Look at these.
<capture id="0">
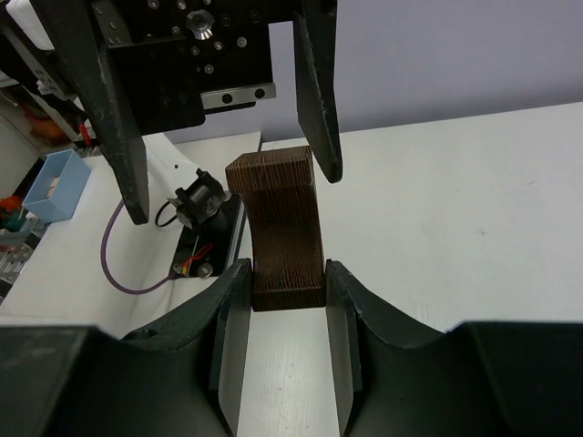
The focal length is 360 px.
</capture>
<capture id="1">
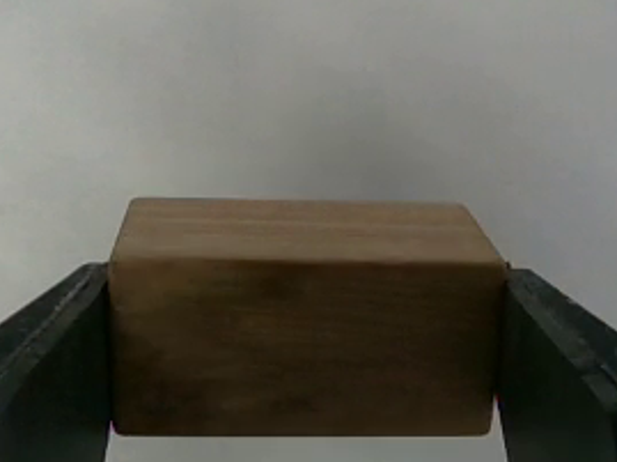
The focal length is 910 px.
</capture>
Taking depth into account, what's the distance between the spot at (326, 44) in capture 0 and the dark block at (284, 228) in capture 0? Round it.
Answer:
9 cm
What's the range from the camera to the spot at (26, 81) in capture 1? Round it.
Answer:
22 cm
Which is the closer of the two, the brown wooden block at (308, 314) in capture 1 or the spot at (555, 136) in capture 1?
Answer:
the brown wooden block at (308, 314) in capture 1
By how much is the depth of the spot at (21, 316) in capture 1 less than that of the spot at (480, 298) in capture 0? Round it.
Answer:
39 cm
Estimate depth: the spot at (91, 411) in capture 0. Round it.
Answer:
4 cm
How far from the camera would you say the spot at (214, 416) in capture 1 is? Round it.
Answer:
14 cm
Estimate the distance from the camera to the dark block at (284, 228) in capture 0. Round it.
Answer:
14 cm
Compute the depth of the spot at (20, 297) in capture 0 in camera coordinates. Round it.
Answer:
74 cm
